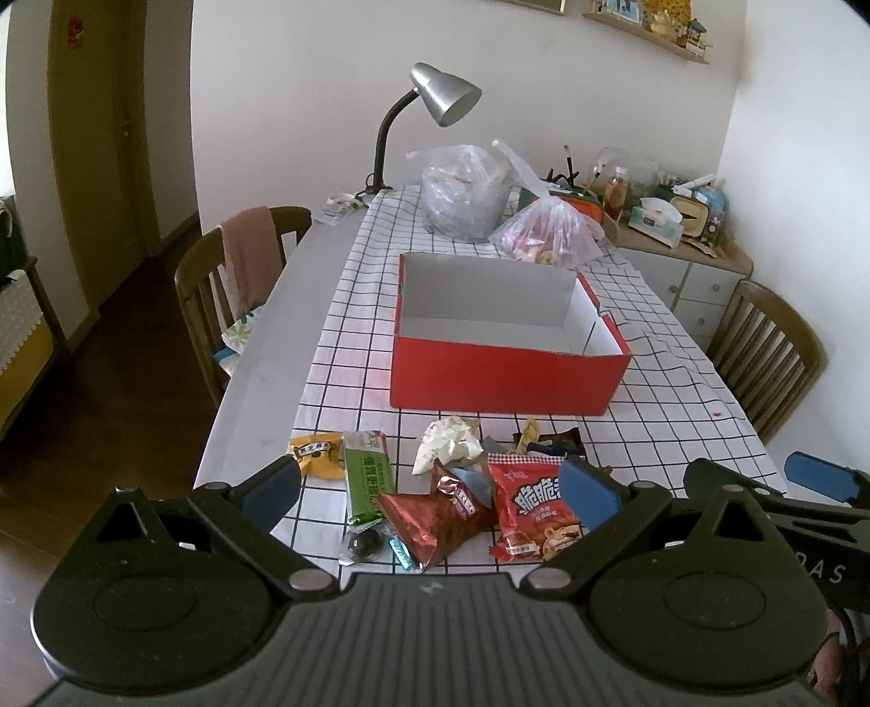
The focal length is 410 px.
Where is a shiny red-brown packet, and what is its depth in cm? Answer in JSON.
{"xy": [433, 523], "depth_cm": 32.5}
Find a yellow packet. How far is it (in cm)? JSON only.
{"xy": [315, 452], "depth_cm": 40.0}
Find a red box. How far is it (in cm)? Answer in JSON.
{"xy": [536, 354], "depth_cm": 42.9}
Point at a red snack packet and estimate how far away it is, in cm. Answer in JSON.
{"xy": [539, 526], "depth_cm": 34.5}
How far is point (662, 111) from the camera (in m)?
1.04
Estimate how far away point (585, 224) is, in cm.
76.4
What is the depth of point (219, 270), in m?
0.89
